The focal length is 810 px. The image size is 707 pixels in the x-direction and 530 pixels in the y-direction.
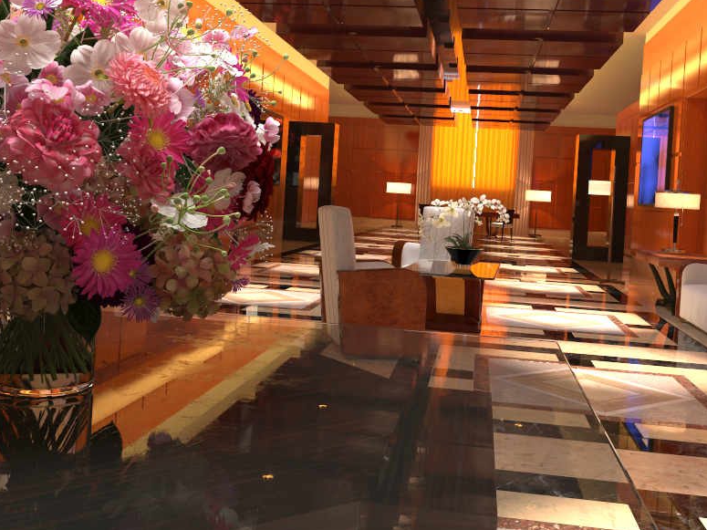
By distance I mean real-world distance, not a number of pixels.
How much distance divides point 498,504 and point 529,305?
7.81 metres

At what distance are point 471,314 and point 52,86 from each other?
5.85 m

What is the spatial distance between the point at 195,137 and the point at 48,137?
20cm

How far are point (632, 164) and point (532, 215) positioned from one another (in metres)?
9.33

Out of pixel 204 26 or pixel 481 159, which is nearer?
pixel 204 26

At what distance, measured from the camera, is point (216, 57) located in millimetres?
1084

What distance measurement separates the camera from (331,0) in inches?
362

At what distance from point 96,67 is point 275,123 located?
39 cm

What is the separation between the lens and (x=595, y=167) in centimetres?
2695

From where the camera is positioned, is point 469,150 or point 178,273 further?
point 469,150

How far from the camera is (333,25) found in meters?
11.1

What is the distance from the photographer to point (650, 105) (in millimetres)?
13105

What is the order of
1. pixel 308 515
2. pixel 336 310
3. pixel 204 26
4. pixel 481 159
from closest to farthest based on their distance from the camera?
1. pixel 308 515
2. pixel 336 310
3. pixel 204 26
4. pixel 481 159

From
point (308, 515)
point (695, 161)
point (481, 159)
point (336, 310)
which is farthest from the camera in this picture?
point (481, 159)

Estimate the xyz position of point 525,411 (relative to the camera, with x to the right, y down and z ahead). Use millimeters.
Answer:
(254, 215, 1207)

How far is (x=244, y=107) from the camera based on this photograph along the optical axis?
118cm

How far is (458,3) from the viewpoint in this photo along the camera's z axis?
8.96 metres

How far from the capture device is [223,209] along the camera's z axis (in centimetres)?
113

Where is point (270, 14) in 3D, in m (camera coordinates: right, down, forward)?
(-1.06, -3.20, 10.12)

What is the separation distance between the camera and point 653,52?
13195 mm

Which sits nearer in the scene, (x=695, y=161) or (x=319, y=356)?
(x=319, y=356)

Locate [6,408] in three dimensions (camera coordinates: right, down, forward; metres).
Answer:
(-0.45, 0.19, 1.08)

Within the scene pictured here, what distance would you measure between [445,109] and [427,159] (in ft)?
25.9
